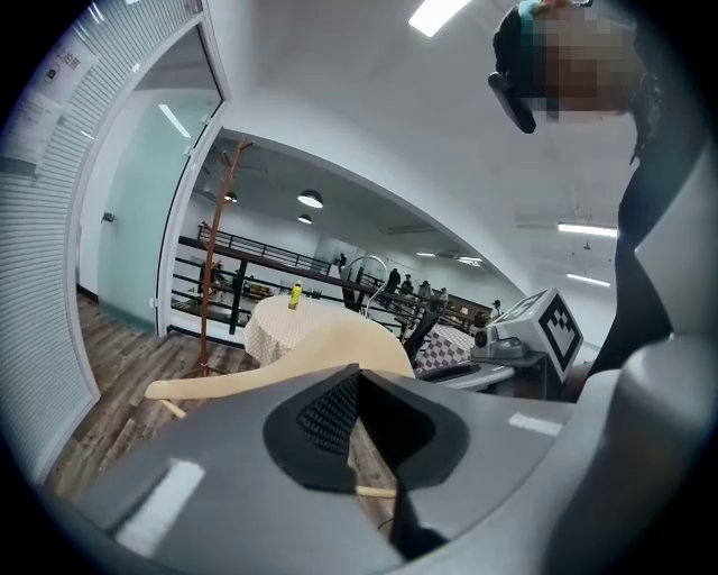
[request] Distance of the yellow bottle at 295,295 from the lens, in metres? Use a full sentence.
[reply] From the viewpoint of this photo, the yellow bottle at 295,295 is 1.18 m away.
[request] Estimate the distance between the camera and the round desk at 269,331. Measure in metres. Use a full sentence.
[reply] The round desk at 269,331 lies at roughly 0.80 m from the camera.
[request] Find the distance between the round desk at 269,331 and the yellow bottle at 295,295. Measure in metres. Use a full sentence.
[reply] A string stretched from the round desk at 269,331 to the yellow bottle at 295,295 would measure 0.41 m.
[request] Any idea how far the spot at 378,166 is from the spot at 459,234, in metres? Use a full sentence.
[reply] The vector from the spot at 378,166 to the spot at 459,234 has a length of 1.74 m.
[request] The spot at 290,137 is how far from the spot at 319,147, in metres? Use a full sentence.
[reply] The actual distance between the spot at 319,147 and the spot at 290,137 is close to 0.33 m.
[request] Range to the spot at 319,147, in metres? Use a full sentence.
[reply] The estimated depth of the spot at 319,147 from the camera is 1.51 m.
